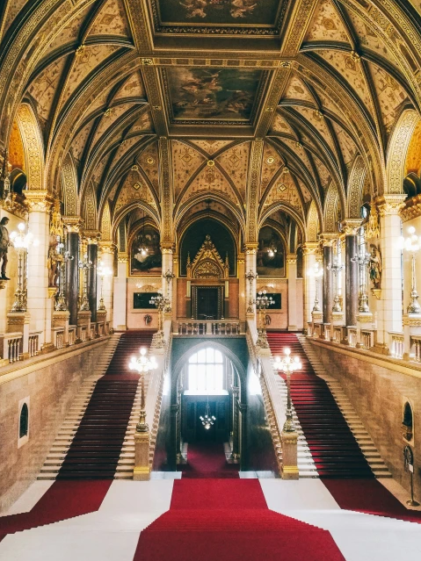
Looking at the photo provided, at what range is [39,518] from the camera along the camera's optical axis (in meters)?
9.09

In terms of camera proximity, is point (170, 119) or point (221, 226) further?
point (221, 226)

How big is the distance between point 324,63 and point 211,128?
6.78 meters

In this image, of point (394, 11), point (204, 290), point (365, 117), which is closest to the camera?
point (394, 11)

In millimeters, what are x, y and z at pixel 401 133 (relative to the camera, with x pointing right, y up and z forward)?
(5331, 4102, 13145)

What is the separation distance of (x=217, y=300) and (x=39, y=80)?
1804cm

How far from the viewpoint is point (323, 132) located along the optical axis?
671 inches

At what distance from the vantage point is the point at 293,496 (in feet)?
37.4

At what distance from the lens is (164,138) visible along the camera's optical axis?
1971cm

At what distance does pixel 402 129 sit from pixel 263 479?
10.3 m

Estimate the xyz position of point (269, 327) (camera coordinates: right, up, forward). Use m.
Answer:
(3.56, -2.81, 28.64)

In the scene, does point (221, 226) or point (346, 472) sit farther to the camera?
point (221, 226)

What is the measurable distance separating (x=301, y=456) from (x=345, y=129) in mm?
10084

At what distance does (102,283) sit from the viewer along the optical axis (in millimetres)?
25105

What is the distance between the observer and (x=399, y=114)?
12617mm

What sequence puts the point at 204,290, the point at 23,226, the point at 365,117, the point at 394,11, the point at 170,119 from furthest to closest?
the point at 204,290, the point at 170,119, the point at 365,117, the point at 23,226, the point at 394,11

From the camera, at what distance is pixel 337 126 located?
53.6 ft

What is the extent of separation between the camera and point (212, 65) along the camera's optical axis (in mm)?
13645

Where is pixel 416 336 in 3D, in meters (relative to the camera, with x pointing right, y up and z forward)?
(4.89, -1.34, 11.22)

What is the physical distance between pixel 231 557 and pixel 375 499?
7.67 m

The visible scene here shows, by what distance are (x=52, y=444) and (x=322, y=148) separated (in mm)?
13544

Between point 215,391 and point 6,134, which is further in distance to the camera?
point 215,391

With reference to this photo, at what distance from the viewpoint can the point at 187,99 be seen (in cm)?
1715
